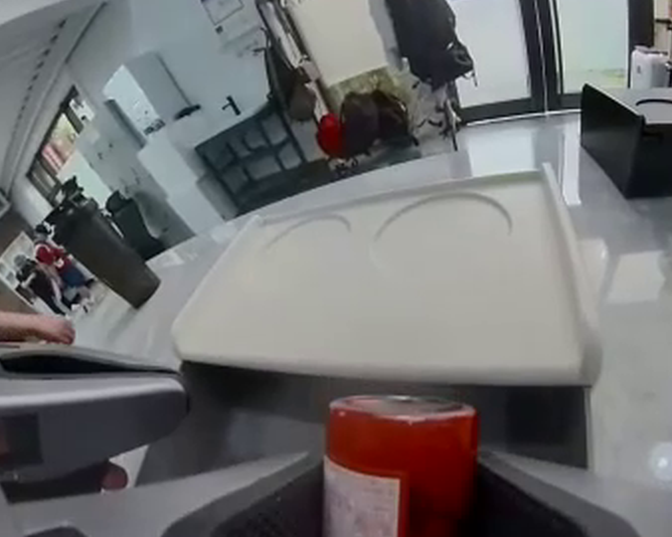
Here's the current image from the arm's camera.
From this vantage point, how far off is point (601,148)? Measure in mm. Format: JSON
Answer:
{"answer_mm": 231}
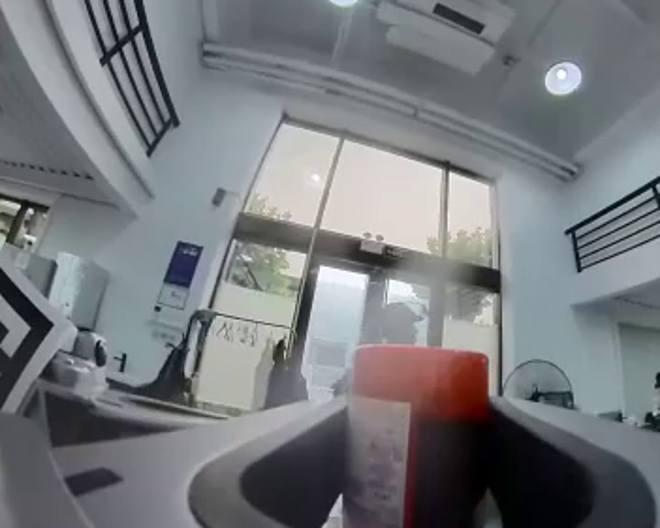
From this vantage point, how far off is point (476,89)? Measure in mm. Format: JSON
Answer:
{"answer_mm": 3768}
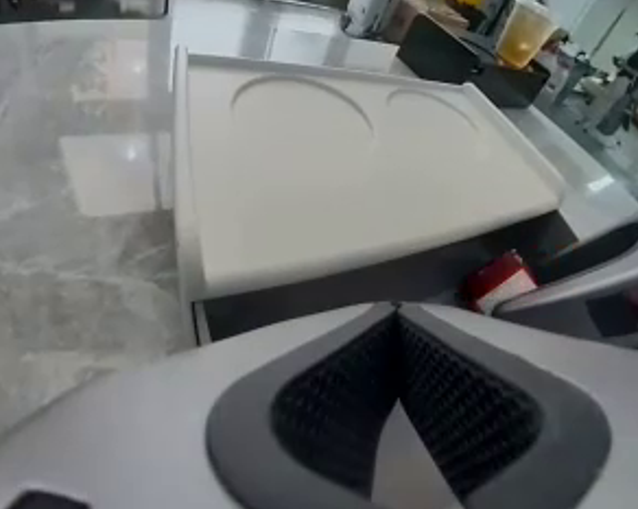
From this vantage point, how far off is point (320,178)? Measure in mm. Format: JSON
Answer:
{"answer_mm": 150}
